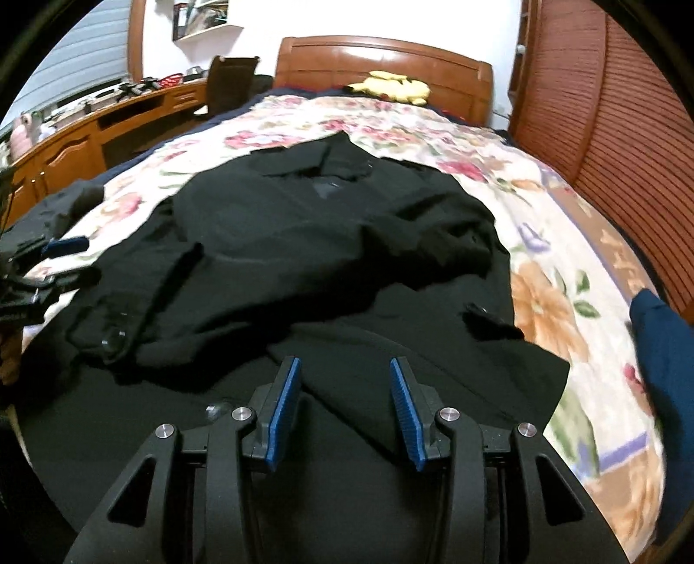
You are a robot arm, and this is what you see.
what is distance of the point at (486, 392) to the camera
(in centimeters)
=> 14.2
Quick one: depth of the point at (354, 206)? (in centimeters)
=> 32.9
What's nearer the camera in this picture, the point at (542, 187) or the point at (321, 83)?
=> point at (542, 187)
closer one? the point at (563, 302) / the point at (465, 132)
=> point at (563, 302)
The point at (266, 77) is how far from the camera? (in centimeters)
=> 130.1
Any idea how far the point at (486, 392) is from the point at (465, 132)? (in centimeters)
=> 129.2
